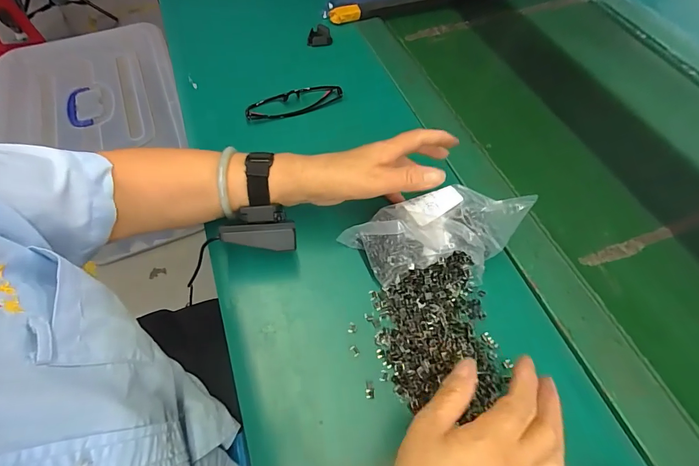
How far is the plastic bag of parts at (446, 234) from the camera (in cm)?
35.1
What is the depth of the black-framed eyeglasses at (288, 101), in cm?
48.9
